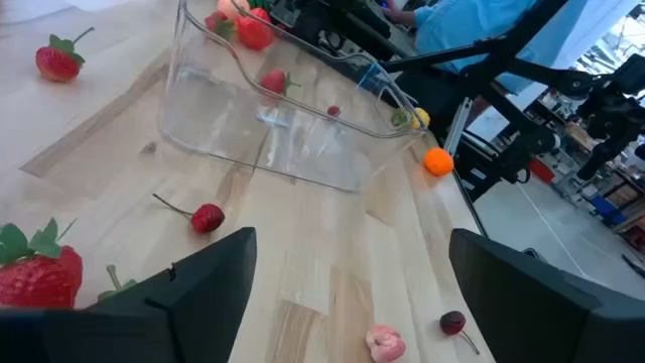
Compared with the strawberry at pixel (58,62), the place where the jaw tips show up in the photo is lower.
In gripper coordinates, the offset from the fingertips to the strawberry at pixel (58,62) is 18.9 cm left, 5.9 cm up and 13.4 cm forward.
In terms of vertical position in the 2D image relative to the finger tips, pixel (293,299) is further down.
